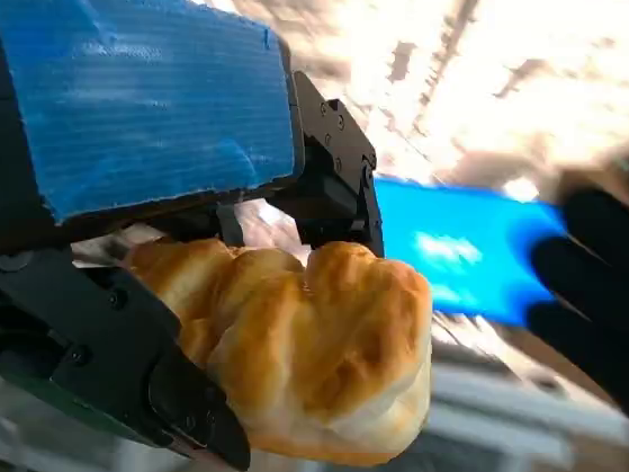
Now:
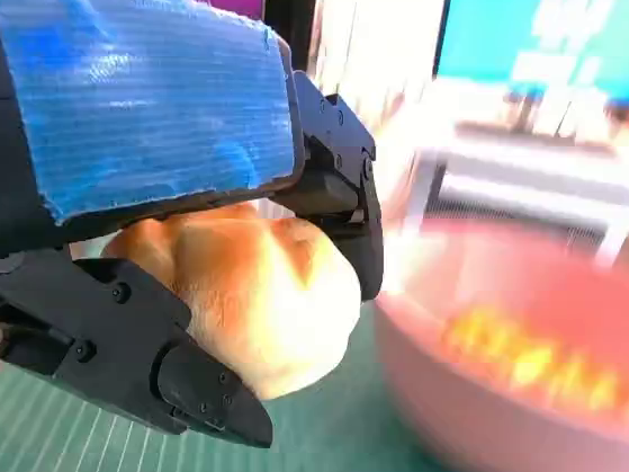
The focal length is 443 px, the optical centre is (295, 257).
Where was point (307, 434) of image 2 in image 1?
out of view
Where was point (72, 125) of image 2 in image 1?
on the gripper
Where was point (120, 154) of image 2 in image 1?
on the gripper
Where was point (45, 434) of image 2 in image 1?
out of view
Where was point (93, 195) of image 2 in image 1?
on the gripper
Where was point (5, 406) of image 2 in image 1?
out of view
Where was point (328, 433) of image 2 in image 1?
out of view
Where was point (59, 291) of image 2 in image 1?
on the gripper
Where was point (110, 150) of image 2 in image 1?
on the gripper
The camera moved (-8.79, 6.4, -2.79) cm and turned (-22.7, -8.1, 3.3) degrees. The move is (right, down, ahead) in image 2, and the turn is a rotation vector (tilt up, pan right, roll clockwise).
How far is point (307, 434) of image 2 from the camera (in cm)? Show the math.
Match in image 1: out of view, so can't triangulate
Estimated depth ≈ 25.7 cm
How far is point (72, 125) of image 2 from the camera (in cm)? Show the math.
Match in image 1: it moves with the camera, so can't triangulate
Estimated depth ≈ 5.7 cm
